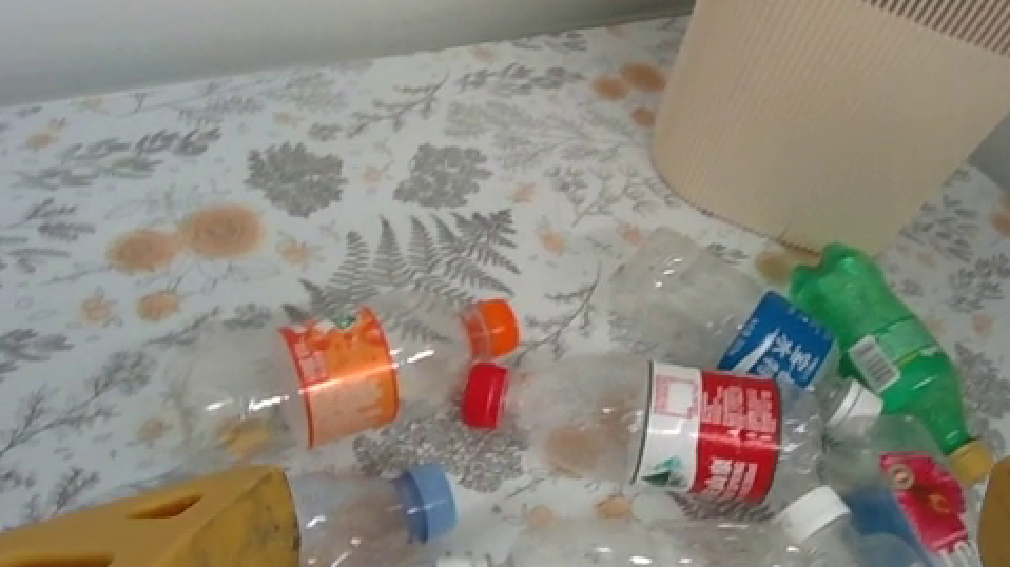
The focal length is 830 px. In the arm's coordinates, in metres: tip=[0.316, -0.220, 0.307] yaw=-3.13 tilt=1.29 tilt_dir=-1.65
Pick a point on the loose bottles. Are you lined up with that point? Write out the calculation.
Loose bottles: at (694, 437)
Spot straight below the gripper: below the picture
Error right in the picture: about 0.104 m
Error up in the picture: about 0.169 m
Picture right, in the arm's axes = (cos(yaw), sin(yaw)) = (cos(-3.13), sin(-3.13)) = (-1.000, -0.012)
Picture up, in the arm's axes = (-sin(yaw), cos(yaw)) = (0.012, -1.000)
Move = error right * picture right + error up * picture up = 0.104 * (-1.000, -0.012) + 0.169 * (0.012, -1.000) = (-0.102, -0.170) m
Target = tip + move = (0.316, -0.220) + (-0.102, -0.170) = (0.214, -0.390) m
Length of the move = sqrt((-0.102)^2 + (-0.170)^2) = 0.198 m
Lined up (within 0.02 m)? 0.198 >= 0.02, so no
